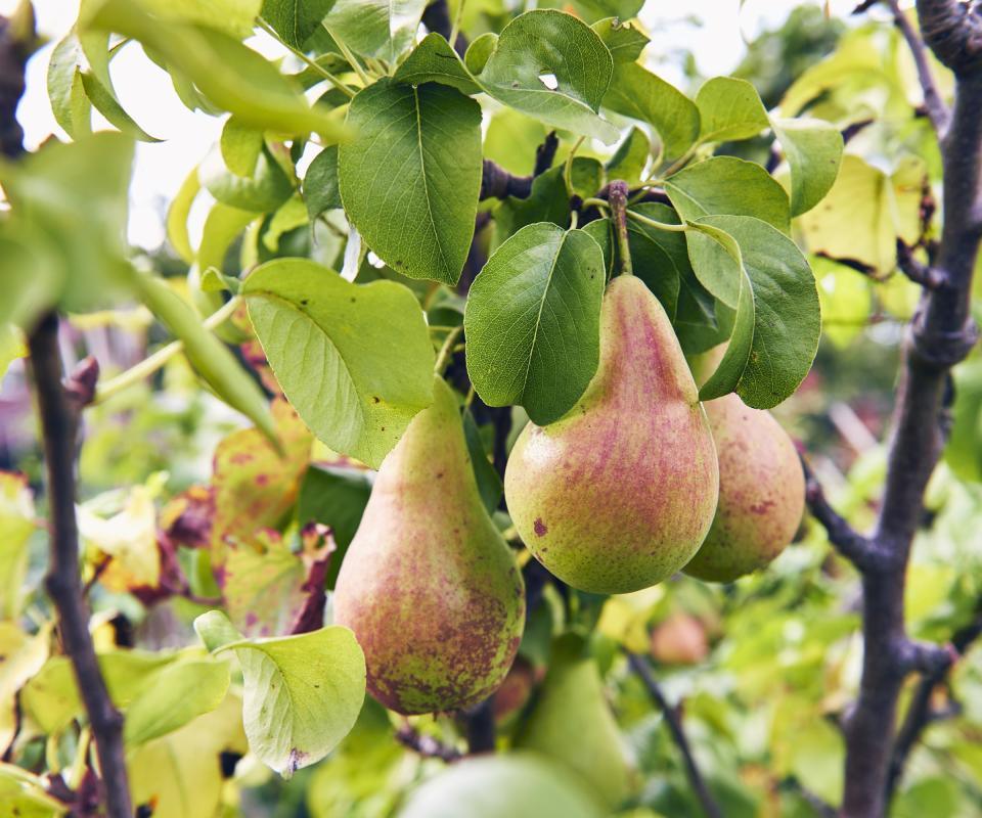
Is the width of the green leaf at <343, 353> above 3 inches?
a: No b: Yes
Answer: a
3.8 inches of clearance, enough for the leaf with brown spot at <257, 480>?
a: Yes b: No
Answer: a
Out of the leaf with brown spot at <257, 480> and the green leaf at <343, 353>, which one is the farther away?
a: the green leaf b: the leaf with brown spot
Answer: b
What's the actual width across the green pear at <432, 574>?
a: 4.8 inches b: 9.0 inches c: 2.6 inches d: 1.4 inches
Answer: c
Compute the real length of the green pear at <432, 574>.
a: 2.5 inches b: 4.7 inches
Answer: b
